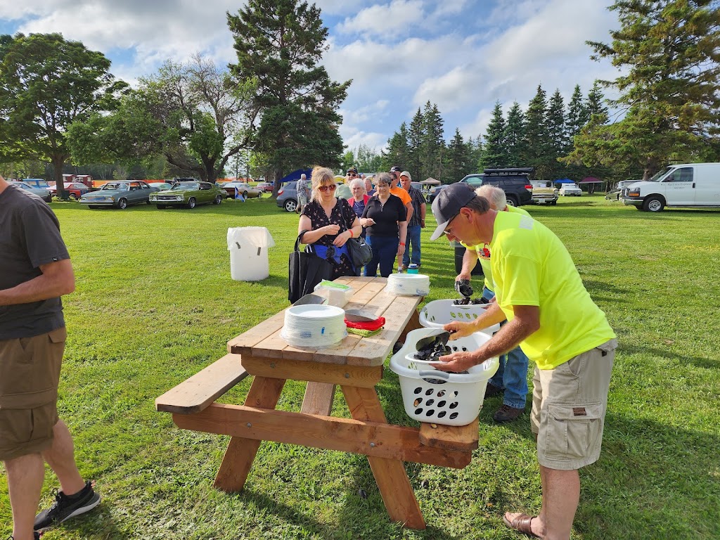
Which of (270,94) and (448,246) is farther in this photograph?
(270,94)

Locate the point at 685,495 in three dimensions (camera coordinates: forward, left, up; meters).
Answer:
(2.53, -1.98, -1.37)

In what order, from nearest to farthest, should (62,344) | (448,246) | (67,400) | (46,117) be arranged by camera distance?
1. (62,344)
2. (67,400)
3. (448,246)
4. (46,117)

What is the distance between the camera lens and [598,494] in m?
2.53

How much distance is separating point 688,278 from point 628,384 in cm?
502

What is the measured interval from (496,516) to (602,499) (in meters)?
0.68

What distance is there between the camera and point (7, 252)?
6.10 ft

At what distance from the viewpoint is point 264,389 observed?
7.77 ft

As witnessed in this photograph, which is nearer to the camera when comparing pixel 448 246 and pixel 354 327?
pixel 354 327

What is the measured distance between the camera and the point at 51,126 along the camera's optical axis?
29219 mm

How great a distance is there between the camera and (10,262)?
1871mm

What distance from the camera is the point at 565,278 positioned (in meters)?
1.84

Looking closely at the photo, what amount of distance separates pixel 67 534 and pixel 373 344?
1907mm

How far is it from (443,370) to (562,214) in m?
19.8

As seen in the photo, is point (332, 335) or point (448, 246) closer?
point (332, 335)

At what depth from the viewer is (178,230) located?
13.7 meters

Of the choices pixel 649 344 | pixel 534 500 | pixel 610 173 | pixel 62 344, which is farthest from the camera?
pixel 610 173

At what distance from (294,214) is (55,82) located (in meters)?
21.6

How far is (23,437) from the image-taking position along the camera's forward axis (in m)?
1.89

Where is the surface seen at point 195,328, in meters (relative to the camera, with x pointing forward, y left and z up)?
(5.12, 2.02, -0.71)

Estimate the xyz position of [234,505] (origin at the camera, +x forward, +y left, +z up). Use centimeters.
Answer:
(244, 73, -138)

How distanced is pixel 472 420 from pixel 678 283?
700cm

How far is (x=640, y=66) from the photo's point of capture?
24.8m
